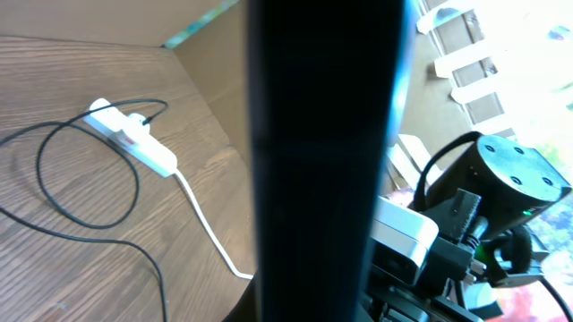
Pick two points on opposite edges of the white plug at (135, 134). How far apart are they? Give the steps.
Physical size: about 18.6 cm
Edges: (101, 110), (177, 163)
Apparent size = sqrt((177 - 101)^2 + (163 - 110)^2) = 93 px
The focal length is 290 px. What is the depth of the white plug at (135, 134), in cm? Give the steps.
Depth = focal length * physical size / apparent size = 290 * 18.6 / 93 = 58.0 cm
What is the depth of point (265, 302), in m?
0.064
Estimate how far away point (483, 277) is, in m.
0.252
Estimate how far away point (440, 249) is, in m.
0.140
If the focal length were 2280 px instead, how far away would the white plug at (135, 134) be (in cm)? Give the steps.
Depth = focal length * physical size / apparent size = 2280 * 18.6 / 93 = 456.0 cm
